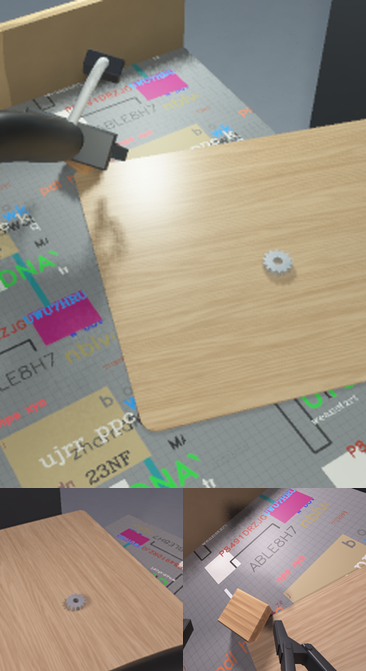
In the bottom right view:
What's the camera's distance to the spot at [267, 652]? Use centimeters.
16.0 cm

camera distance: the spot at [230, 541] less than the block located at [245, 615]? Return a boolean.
false

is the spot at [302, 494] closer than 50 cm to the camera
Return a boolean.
true

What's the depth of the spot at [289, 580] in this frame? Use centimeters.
19.8 cm

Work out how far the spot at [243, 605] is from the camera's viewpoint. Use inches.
5.5 in

